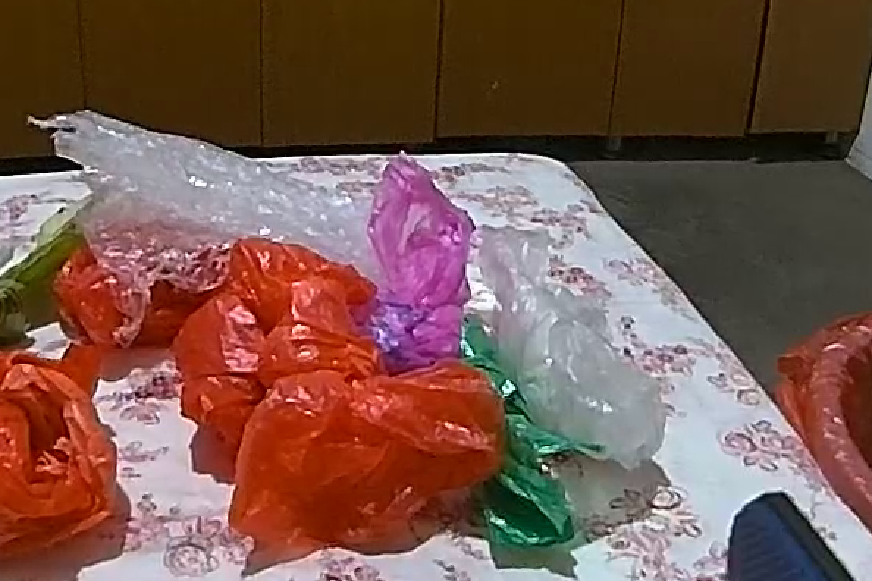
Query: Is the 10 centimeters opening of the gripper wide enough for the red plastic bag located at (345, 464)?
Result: yes
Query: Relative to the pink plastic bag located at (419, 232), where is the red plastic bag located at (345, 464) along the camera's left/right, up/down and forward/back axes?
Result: left by 3.5 centimeters, down by 9.1 centimeters, back by 12.5 centimeters
